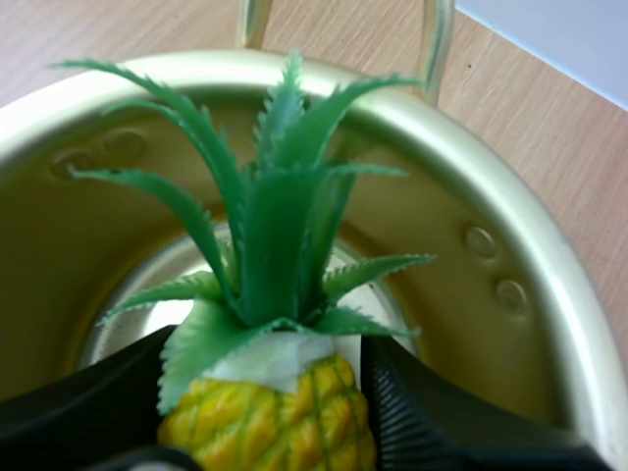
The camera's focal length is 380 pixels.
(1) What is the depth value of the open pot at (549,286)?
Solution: 3.2 inches.
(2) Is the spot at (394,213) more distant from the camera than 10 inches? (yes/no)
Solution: No.
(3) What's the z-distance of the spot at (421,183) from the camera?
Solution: 3.9 inches.
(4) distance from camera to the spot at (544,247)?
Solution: 3.2 inches.
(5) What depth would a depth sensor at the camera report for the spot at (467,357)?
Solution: 4.4 inches.
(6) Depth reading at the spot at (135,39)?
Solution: 7.0 inches.
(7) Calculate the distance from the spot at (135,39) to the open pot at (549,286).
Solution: 7.8 inches.
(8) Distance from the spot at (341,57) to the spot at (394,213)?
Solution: 4.1 inches.
